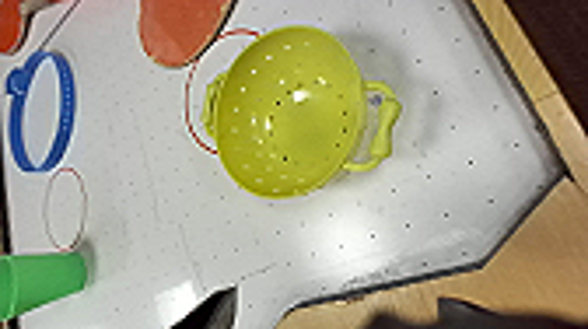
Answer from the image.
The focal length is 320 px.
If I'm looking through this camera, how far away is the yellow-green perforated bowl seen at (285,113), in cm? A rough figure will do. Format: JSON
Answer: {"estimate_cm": 27}
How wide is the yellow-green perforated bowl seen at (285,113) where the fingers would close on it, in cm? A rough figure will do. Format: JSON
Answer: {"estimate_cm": 12}
